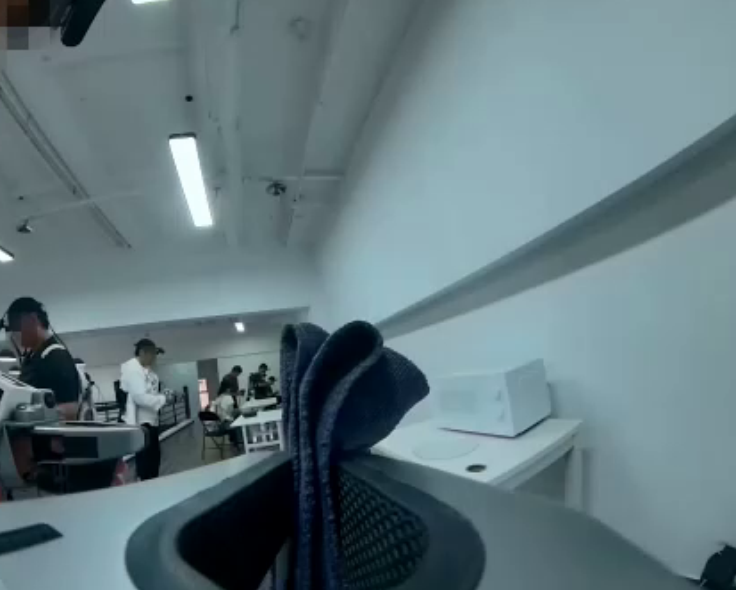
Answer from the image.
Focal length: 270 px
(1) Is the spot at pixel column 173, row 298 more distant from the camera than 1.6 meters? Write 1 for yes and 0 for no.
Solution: 1
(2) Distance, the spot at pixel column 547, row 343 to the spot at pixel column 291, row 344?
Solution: 1.40 meters
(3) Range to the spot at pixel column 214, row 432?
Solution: 3.52 meters
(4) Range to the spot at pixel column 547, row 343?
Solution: 1.18 meters
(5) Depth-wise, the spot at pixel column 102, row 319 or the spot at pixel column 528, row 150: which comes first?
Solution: the spot at pixel column 528, row 150
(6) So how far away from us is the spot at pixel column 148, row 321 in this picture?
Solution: 2.90 meters
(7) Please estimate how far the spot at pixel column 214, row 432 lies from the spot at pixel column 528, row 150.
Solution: 4.86 meters
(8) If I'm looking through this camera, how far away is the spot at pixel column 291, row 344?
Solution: 0.11 meters
